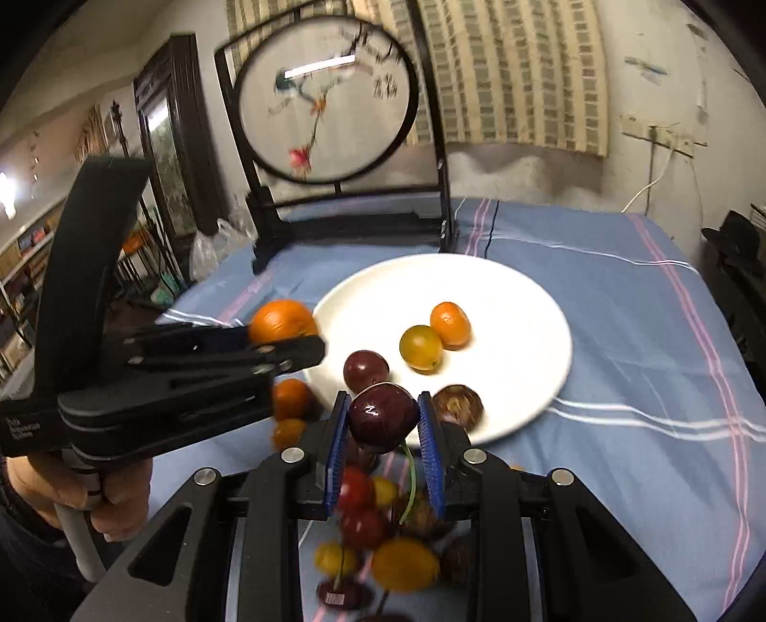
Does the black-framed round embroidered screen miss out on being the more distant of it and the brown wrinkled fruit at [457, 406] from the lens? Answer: no
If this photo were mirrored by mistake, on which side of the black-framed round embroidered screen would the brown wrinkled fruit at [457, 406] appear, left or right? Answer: left
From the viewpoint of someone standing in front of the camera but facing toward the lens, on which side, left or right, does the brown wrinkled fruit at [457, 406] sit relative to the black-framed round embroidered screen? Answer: left
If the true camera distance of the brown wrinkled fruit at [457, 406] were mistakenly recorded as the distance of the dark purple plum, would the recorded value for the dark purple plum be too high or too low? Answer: too high
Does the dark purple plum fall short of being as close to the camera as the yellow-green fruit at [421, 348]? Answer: no
